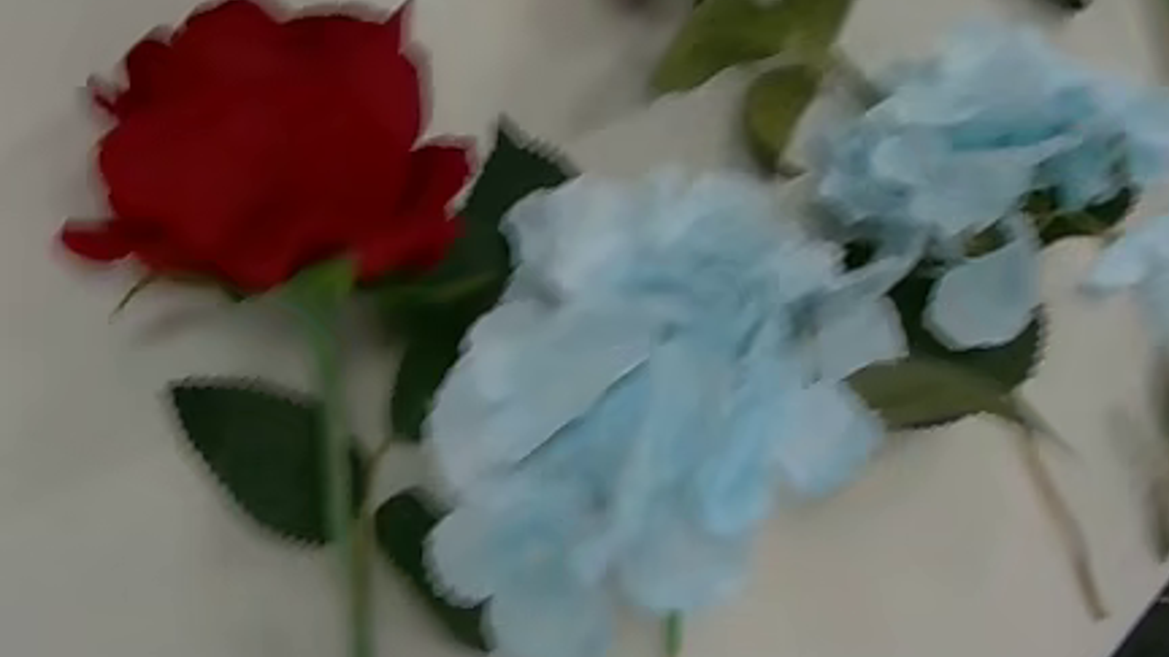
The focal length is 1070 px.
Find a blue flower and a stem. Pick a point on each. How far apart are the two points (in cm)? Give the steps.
Blue flower: at (637, 396), depth ≈ 25.0 cm
Stem: at (323, 328), depth ≈ 26.4 cm
Gap in the image plane ≈ 7.9 cm
Depth gap = 26.4 − 25.0 = 1.4 cm
Distance = √(gap in the image plane² + depth gap²) = √(7.9² + 1.4²) = 8.0 cm
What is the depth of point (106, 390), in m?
0.251
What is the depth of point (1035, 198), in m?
0.432
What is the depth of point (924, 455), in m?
0.457
